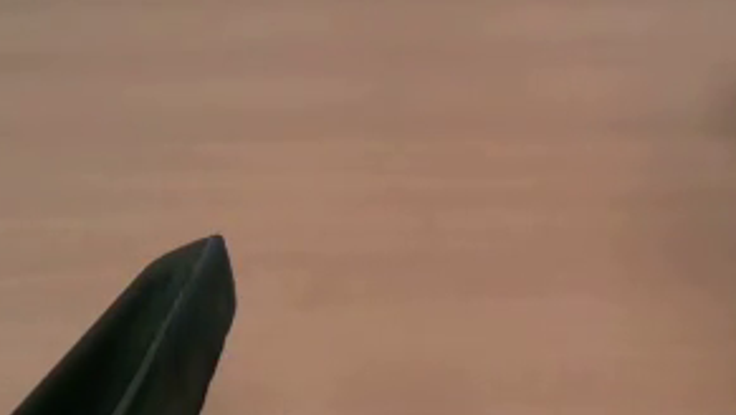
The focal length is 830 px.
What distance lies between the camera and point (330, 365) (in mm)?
430

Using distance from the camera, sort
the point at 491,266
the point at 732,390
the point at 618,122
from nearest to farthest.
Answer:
1. the point at 732,390
2. the point at 491,266
3. the point at 618,122

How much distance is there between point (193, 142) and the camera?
2.001ft

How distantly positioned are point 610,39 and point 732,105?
134mm

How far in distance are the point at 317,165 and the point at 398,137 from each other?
0.204 feet

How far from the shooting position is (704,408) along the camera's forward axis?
1.257 ft

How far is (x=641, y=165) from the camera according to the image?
55.0 cm

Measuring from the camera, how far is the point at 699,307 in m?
0.438

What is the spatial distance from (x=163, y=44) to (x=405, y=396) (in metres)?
0.439

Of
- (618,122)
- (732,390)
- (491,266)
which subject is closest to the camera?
(732,390)

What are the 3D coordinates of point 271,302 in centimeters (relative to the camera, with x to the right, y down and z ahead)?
(-5.3, 5.4, 47.2)

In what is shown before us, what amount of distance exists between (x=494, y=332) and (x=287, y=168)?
205mm

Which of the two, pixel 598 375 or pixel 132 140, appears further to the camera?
pixel 132 140

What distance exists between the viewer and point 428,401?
1.325ft

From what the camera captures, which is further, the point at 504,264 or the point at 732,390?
the point at 504,264

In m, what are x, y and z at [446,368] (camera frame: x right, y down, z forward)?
(0.040, 0.084, 0.421)

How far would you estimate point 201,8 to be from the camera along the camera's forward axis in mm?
784

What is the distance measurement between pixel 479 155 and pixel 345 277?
146 mm

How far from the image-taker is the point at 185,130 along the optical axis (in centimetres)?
62.3

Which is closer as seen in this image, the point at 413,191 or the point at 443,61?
the point at 413,191

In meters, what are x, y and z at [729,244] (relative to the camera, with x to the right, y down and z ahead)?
(0.219, 0.021, 0.479)

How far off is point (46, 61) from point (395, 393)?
46.0 centimetres

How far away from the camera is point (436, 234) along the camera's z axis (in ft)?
1.664
